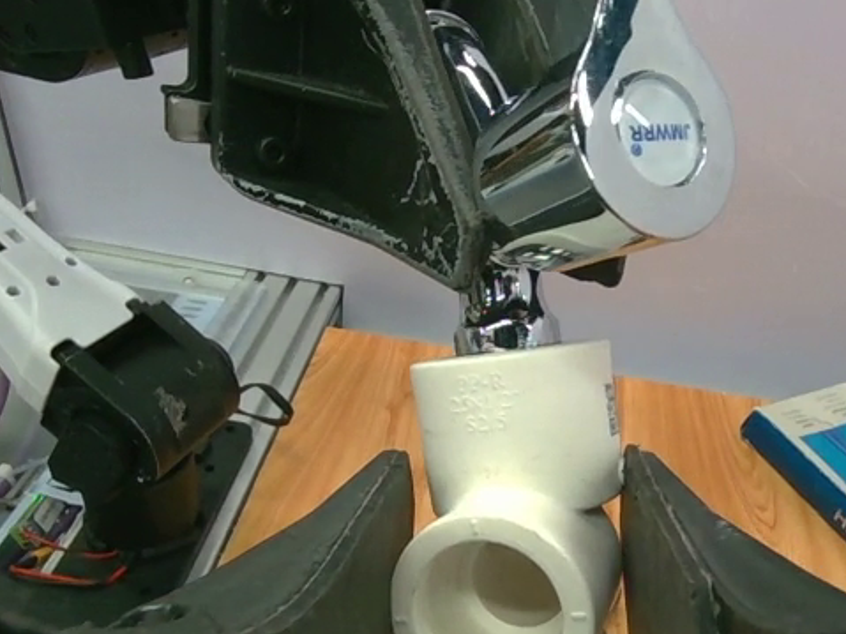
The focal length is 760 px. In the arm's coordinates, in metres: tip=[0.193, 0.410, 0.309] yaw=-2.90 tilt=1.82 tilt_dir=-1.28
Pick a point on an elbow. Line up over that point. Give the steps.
Elbow: at (513, 493)
Where the gripper would land: (484, 472)
Error right in the picture ≈ 0.003 m
Error up in the picture ≈ -0.021 m
Picture right, in the arm's axes = (cos(yaw), sin(yaw)) = (cos(-2.90), sin(-2.90)) = (-0.971, -0.239)
Picture up, in the arm's axes = (-sin(yaw), cos(yaw)) = (0.239, -0.971)
Move = error right × picture right + error up × picture up = 0.003 × (-0.971, -0.239) + (-0.021) × (0.239, -0.971) = (-0.008, 0.020) m
Target = tip + move = (0.193, 0.410) + (-0.008, 0.020) = (0.185, 0.430) m
Distance to move = √((-0.008)² + 0.020²) = 0.022 m
Lined up already (within 0.02 m)? 0.022 ≥ 0.02, so no
